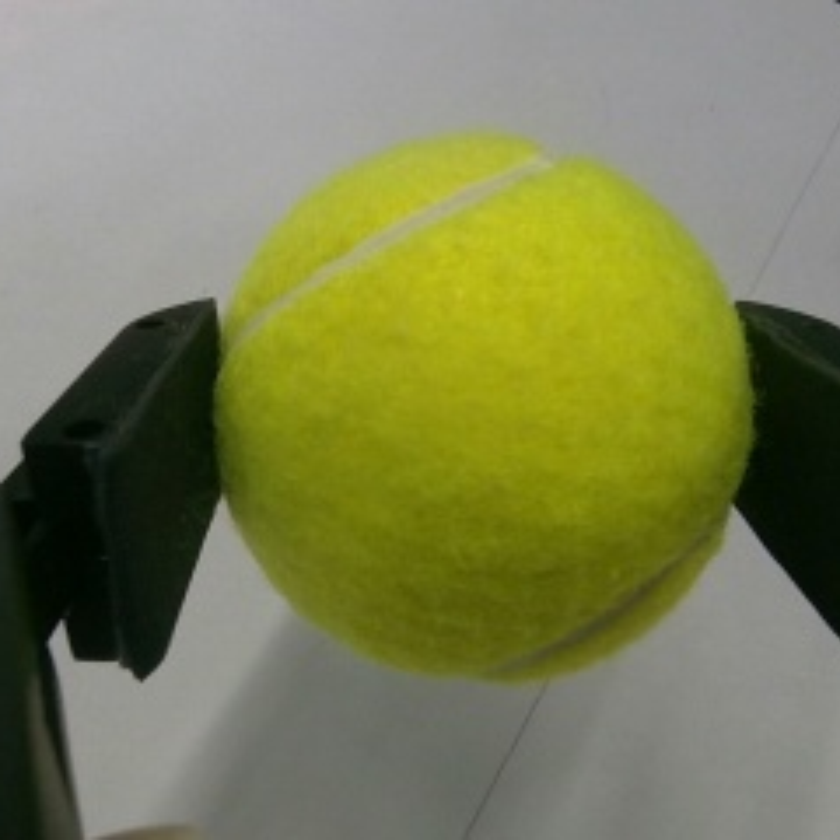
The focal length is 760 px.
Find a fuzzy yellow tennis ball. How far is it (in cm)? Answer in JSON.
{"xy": [488, 393], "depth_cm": 7.8}
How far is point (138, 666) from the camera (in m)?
0.08
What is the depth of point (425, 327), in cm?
7.9
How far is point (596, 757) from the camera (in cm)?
16.5
